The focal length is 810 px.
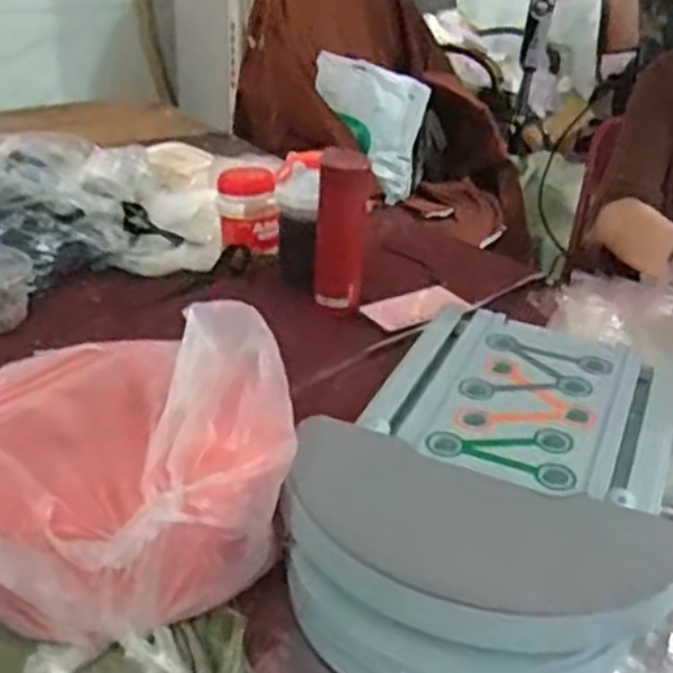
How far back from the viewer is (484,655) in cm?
58.2

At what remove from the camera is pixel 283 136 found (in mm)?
1973

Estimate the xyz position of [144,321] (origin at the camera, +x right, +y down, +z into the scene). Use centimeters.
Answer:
(-25.3, -2.0, 107.6)

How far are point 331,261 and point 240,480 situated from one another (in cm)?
50.3

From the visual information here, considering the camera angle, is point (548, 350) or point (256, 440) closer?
point (256, 440)

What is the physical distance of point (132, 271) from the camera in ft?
3.90

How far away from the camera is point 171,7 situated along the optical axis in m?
2.15

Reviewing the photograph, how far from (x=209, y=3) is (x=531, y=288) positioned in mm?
1382

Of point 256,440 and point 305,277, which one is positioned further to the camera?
point 305,277

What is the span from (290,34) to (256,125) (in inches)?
9.39

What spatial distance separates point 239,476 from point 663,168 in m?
0.90

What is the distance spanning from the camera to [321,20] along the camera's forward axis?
6.225ft

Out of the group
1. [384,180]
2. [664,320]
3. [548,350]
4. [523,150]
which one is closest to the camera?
[548,350]

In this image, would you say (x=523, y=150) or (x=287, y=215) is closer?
(x=287, y=215)

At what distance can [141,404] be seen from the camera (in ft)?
2.19

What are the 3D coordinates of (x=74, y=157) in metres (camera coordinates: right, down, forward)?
(-0.377, -0.259, 1.187)

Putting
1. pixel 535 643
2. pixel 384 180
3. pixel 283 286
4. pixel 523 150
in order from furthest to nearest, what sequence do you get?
pixel 523 150, pixel 384 180, pixel 283 286, pixel 535 643

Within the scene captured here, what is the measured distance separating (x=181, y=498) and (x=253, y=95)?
160.9 centimetres

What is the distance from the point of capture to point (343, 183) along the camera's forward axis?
98.1cm

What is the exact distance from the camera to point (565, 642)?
1.889 feet

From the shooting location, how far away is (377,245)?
4.126 feet

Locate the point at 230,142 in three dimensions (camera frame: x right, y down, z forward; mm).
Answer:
(-225, -411, 1740)

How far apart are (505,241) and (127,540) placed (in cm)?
165.1
